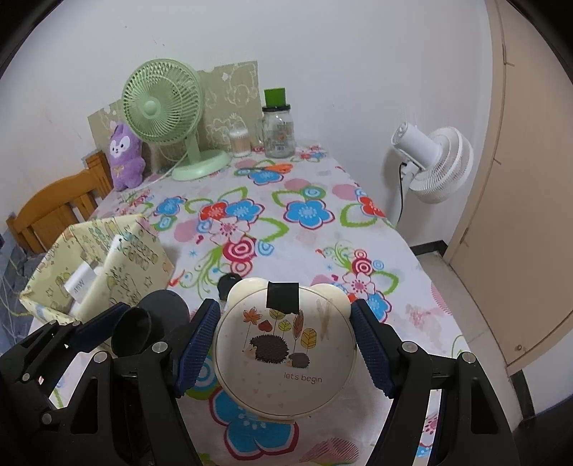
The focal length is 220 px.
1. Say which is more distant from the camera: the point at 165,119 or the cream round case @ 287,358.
The point at 165,119.
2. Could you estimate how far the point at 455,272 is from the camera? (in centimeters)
105.7 centimeters.
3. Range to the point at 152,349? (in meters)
0.070 meters.
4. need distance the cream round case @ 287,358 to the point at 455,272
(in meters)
1.433 meters.
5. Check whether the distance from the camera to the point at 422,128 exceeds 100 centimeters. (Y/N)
N.
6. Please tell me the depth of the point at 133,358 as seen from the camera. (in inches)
2.6 inches.
